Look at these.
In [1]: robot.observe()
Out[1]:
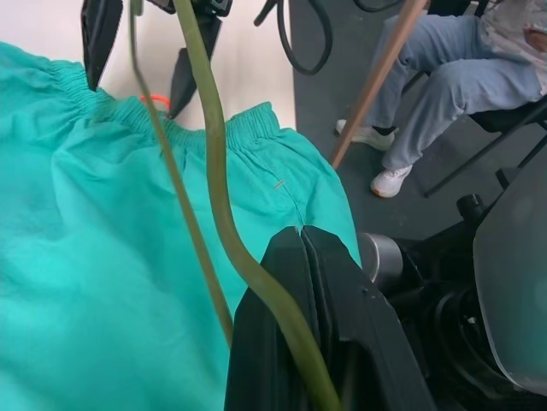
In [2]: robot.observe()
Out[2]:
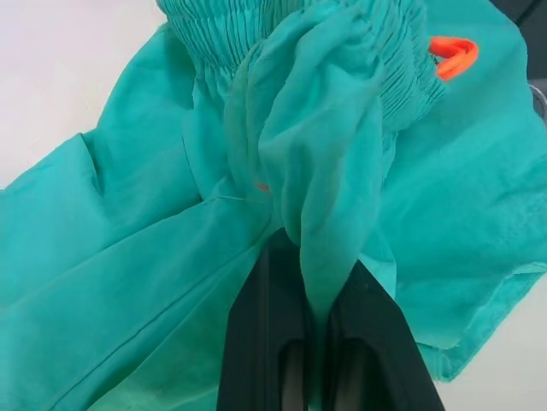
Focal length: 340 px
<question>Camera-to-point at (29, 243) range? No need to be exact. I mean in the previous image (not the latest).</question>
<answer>20 cm</answer>
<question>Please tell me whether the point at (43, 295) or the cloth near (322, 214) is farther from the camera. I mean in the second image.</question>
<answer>the point at (43, 295)</answer>
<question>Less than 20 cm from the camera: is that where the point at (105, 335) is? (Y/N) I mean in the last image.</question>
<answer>Y</answer>
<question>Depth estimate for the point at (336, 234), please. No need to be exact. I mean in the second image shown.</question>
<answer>6 cm</answer>
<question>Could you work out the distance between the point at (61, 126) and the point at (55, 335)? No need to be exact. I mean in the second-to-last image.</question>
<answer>17 cm</answer>
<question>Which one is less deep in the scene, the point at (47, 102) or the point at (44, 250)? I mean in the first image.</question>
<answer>the point at (44, 250)</answer>
